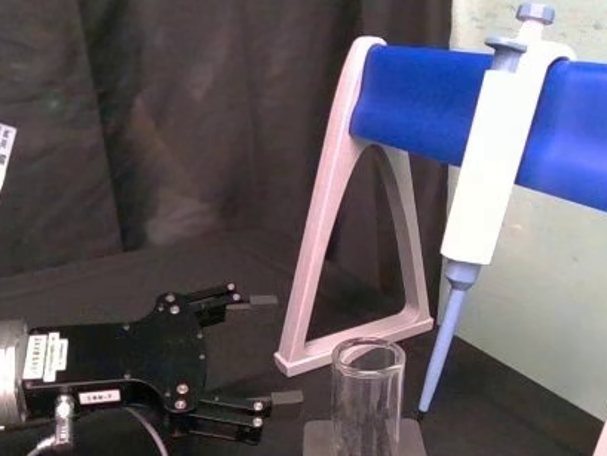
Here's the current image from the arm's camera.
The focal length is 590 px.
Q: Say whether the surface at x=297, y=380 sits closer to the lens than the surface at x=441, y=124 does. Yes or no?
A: No
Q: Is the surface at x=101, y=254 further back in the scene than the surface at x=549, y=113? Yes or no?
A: Yes
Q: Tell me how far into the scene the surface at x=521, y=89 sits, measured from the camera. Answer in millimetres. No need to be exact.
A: Approx. 300 mm
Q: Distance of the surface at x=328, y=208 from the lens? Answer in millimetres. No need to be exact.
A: Approx. 479 mm
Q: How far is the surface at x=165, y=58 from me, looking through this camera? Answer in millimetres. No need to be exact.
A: Approx. 719 mm
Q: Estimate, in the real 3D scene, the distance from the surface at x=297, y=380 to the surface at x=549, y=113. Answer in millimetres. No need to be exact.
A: Approx. 307 mm
